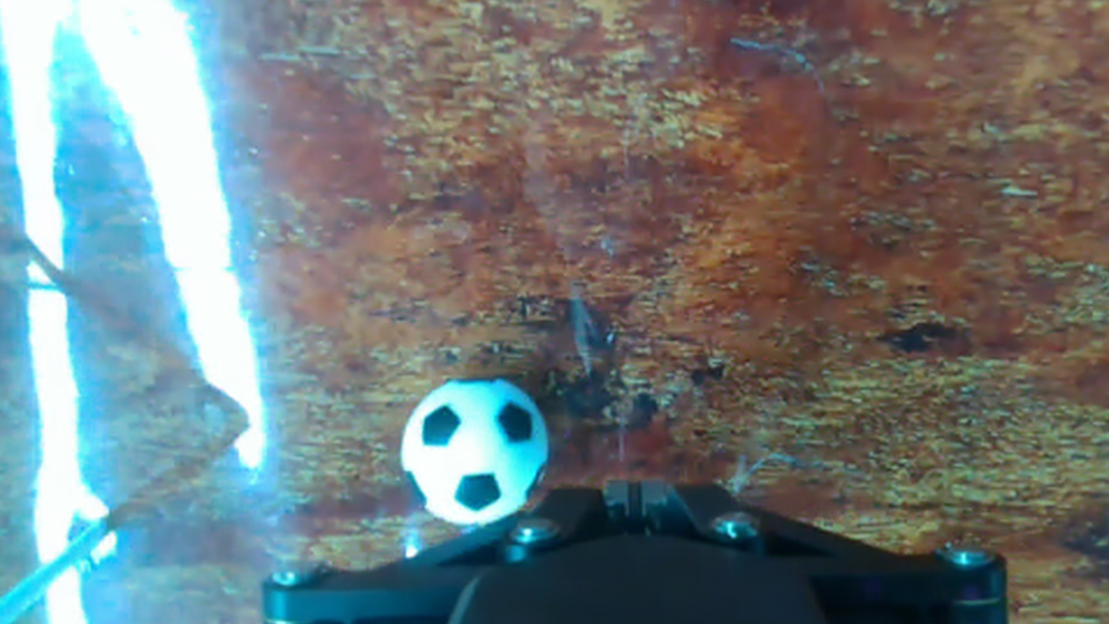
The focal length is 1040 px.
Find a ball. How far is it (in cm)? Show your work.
Pixel: (472, 448)
Opposite edges: (400, 452), (548, 452)
Span in pixels = 548 − 400 = 148 px
Real span ≈ 3.5 cm
Depth = focal length × real span / span in pixels = 1040 × 3.5 / 148 = 24.6 cm
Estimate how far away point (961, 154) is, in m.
0.26
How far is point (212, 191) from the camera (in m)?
0.27
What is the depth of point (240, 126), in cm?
26.5
